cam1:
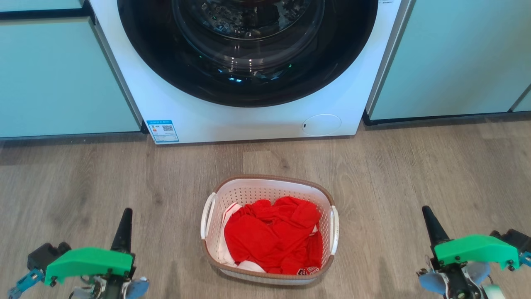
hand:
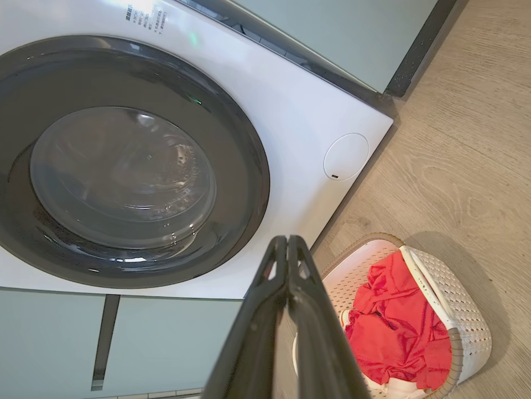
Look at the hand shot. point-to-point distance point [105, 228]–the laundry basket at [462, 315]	62.6 centimetres
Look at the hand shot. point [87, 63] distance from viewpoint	36.7 centimetres
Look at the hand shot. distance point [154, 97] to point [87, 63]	8.8 centimetres
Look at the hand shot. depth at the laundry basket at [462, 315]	32.9 centimetres
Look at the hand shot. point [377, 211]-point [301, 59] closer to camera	point [301, 59]
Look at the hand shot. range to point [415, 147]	55.0 centimetres
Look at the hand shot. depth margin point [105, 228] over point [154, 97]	15.3 centimetres
